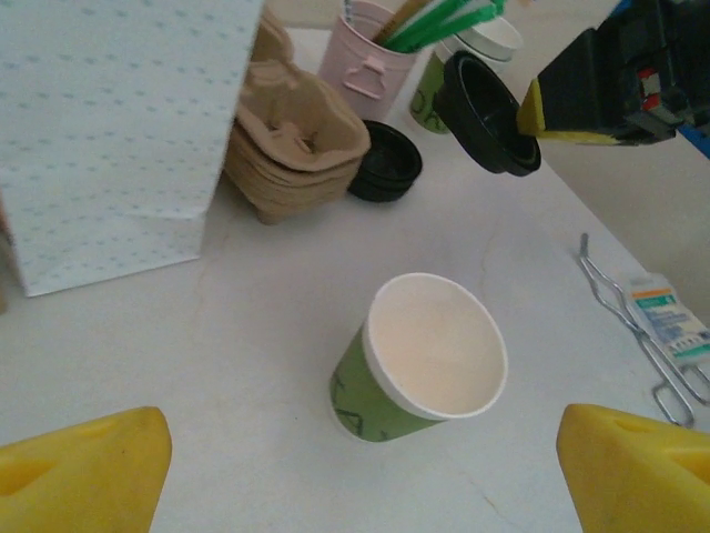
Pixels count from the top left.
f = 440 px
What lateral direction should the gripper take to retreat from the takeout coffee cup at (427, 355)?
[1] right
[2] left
2
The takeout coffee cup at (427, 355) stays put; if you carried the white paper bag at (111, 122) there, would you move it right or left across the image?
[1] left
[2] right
2
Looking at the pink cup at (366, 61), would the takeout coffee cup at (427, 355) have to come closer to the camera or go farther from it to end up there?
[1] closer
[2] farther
2
